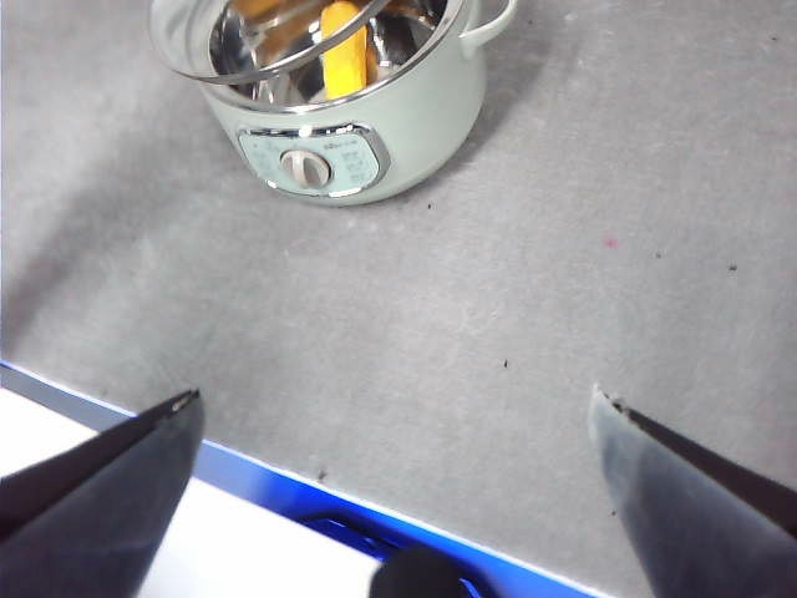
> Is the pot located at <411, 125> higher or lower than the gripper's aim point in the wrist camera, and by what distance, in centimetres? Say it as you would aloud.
four centimetres up
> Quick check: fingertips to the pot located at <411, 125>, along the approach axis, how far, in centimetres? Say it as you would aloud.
thirty-four centimetres
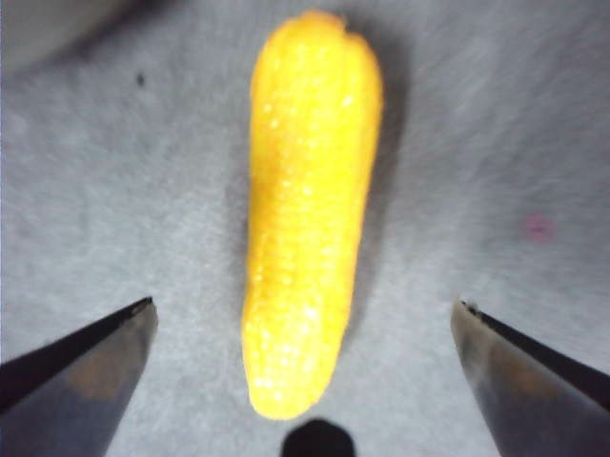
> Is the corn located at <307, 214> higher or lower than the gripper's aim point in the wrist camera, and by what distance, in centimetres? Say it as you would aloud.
three centimetres up
